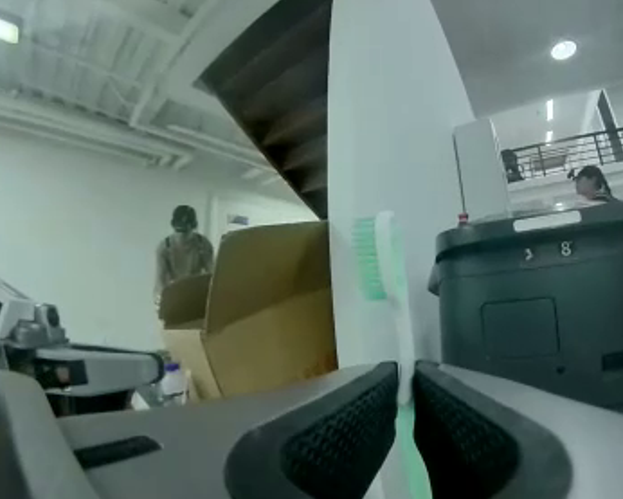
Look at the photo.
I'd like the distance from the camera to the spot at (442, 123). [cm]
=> 140.5 cm
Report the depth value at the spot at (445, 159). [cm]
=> 134.8 cm
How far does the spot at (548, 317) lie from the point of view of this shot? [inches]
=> 15.5 in
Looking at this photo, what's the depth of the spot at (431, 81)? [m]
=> 1.378 m
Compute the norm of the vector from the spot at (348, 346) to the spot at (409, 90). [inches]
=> 43.4 in
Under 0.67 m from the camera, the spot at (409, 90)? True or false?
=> false
